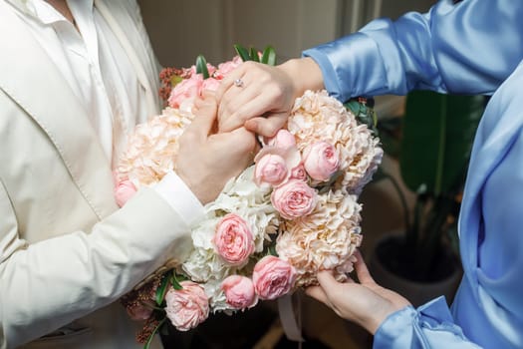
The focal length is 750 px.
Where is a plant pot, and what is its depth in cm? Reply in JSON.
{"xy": [409, 285], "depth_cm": 177.5}
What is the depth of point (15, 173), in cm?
100.1
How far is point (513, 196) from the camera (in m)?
0.95
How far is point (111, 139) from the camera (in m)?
1.12
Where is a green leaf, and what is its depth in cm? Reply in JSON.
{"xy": [437, 140], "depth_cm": 172.8}
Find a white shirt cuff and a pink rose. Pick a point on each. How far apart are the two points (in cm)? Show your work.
White shirt cuff: pixel (180, 198), depth ≈ 103.4 cm
Pink rose: pixel (233, 239), depth ≈ 100.3 cm
Gap across the image ≈ 9.1 cm
Depth gap = 103.4 − 100.3 = 3.1 cm
Distance = √(gap across the image² + depth gap²) = √(9.1² + 3.1²) = 9.6 cm
